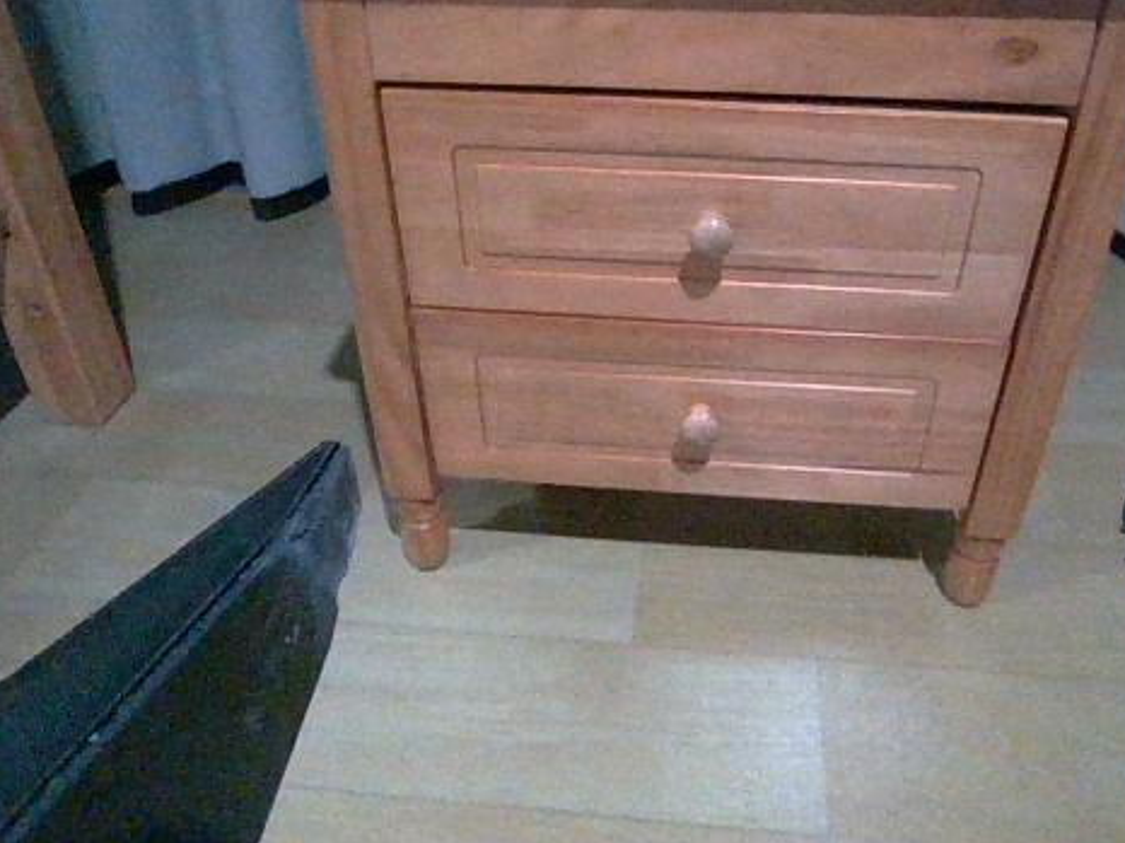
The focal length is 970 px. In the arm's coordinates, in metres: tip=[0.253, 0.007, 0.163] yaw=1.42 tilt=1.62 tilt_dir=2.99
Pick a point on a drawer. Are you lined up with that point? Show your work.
Drawer: at (573, 206)
Going straight down, the gripper lands: below the image
Error right in the image ≈ -0.044 m
Error up in the image ≈ 0.390 m
Image right, in the arm's axes = (cos(yaw), sin(yaw)) = (cos(1.42), sin(1.42)) = (0.150, 0.989)
Image up, in the arm's axes = (-sin(yaw), cos(yaw)) = (-0.989, 0.150)
Move = error right × image right + error up × image up = -0.044 × (0.150, 0.989) + 0.390 × (-0.989, 0.150) = (-0.392, 0.015) m
New position = tip + move = (0.253, 0.007) + (-0.392, 0.015) = (-0.139, 0.022) m
Length of the move = √((-0.392)² + 0.015²) = 0.392 m
Lined up (within 0.02 m)? 0.392 ≥ 0.02, so no
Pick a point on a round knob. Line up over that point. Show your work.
Round knob: at (713, 233)
Going straight down, the gripper lands: below the image
Error right in the image ≈ 0.030 m
Error up in the image ≈ 0.382 m
Image right, in the arm's axes = (cos(yaw), sin(yaw)) = (cos(1.42), sin(1.42)) = (0.150, 0.989)
Image up, in the arm's axes = (-sin(yaw), cos(yaw)) = (-0.989, 0.150)
Move = error right × image right + error up × image up = 0.030 × (0.150, 0.989) + 0.382 × (-0.989, 0.150) = (-0.373, 0.087) m
New position = tip + move = (0.253, 0.007) + (-0.373, 0.087) = (-0.120, 0.094) m
Length of the move = √((-0.373)² + 0.087²) = 0.383 m
Already lined up (within 0.02 m)? 0.383 ≥ 0.02, so no
